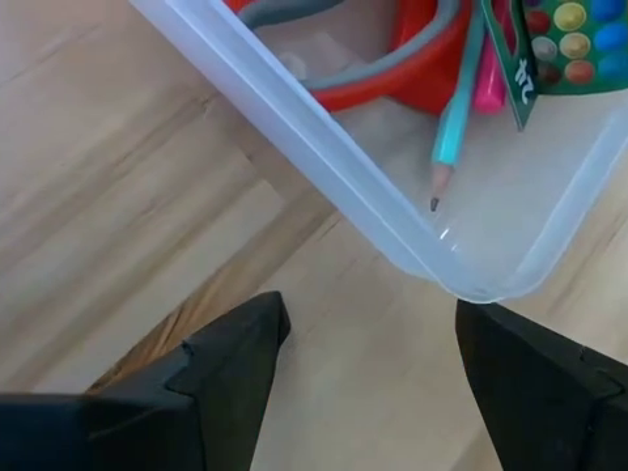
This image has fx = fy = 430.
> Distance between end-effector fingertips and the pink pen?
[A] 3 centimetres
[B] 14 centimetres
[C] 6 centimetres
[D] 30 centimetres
[C]
